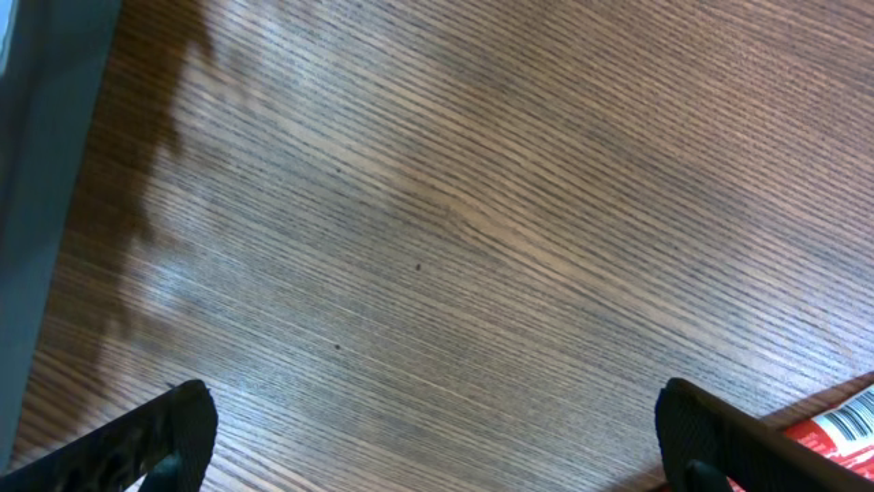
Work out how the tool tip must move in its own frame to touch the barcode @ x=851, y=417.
right: 14.8 centimeters / down: 5.2 centimeters / forward: 4.4 centimeters
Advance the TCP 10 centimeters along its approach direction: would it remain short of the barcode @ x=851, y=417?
no
